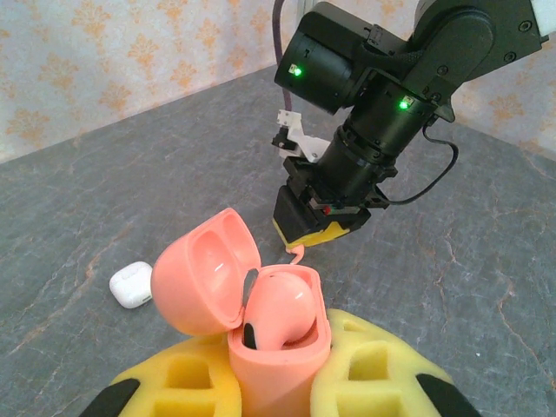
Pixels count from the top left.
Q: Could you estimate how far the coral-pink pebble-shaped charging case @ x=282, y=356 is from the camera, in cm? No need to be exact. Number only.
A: 6
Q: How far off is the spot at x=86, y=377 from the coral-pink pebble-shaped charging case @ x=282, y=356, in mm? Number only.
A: 311
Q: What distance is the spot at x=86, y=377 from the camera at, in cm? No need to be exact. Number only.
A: 30
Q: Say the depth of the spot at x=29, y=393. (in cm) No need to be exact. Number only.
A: 29
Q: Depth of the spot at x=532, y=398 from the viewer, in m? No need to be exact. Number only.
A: 0.30
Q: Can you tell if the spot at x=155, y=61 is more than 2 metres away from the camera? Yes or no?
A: No.
